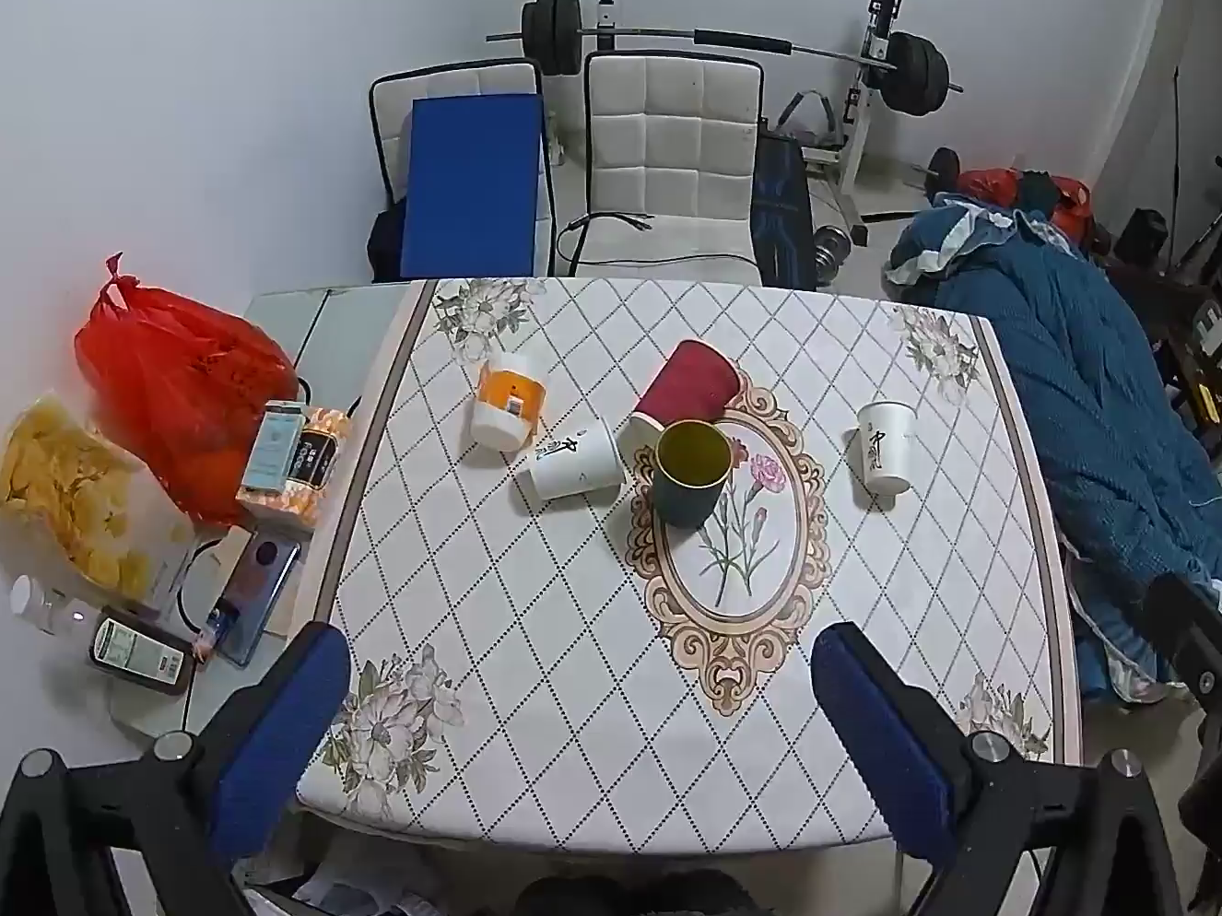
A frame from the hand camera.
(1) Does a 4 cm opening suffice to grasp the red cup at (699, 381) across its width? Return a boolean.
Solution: false
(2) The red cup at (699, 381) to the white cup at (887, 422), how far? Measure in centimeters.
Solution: around 21.9 cm
